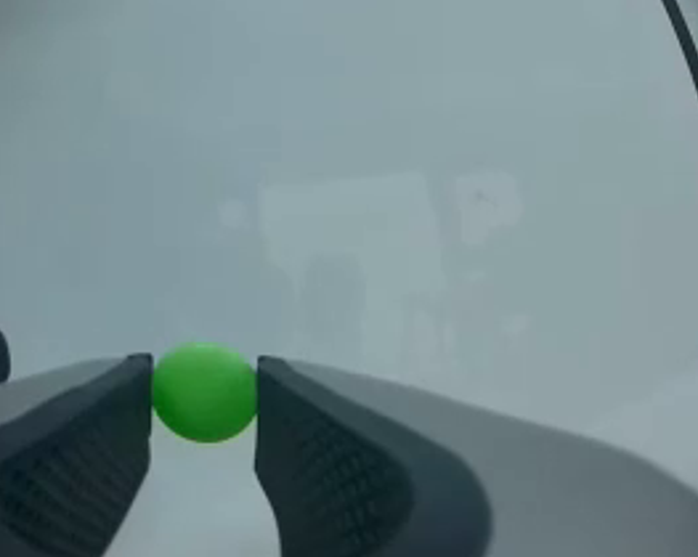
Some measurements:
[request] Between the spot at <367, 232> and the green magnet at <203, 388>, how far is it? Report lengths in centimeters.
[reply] Looks like 15.8 centimeters.
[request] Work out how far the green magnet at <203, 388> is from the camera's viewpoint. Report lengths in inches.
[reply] It's roughly 4.3 inches from the lens.
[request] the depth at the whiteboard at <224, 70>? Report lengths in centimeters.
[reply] 21.5 centimeters from the camera.
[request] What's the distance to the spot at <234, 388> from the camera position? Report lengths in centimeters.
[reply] Close to 11.1 centimeters.
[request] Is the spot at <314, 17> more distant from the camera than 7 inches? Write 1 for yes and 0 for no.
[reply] 1
